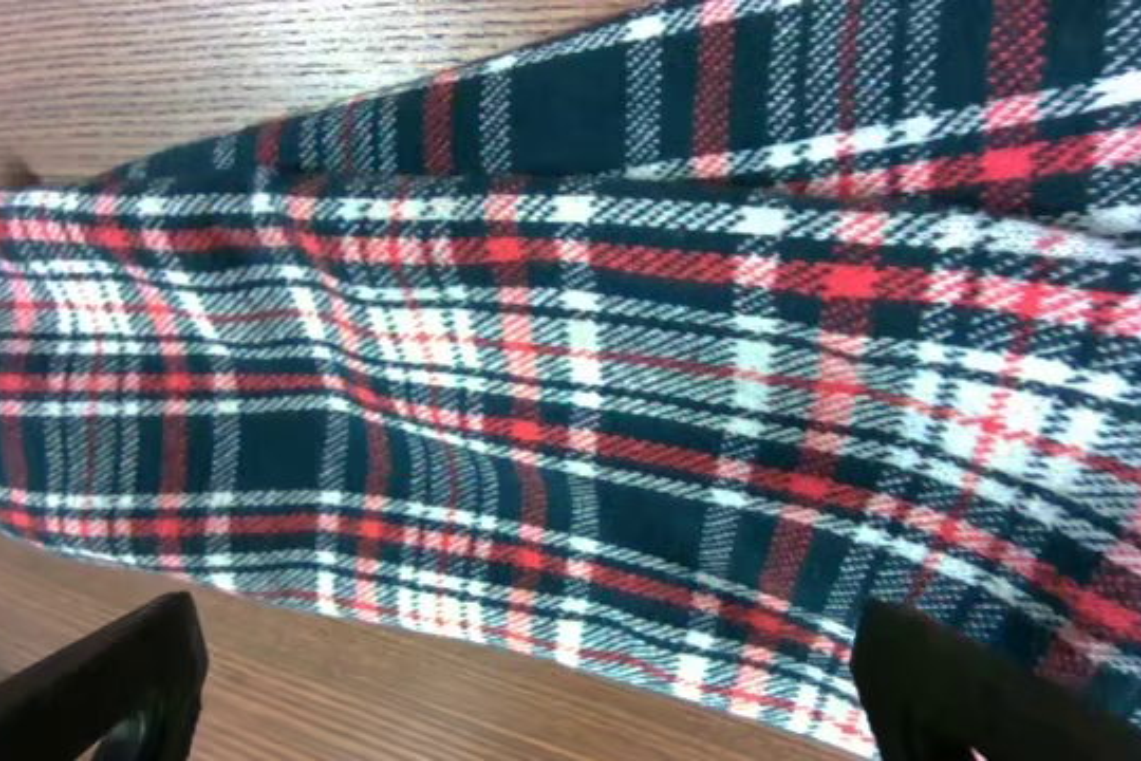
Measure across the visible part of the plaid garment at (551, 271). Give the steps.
Physical size ≈ 12.2 cm
Endpoints: (551, 43), (551, 656)
Size in pixels = 656 − 43 = 613 px
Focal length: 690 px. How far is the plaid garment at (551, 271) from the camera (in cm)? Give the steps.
Distance from the camera = focal length × physical size ÷ size in pixels = 690 × 12.2 ÷ 613 = 13.7 cm
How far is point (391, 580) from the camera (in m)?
0.159
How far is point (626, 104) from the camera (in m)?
0.109
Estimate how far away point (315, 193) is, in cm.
12.0
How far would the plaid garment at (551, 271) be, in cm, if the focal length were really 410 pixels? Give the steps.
Distance from the camera = focal length × physical size ÷ size in pixels = 410 × 12.2 ÷ 613 = 8.2 cm
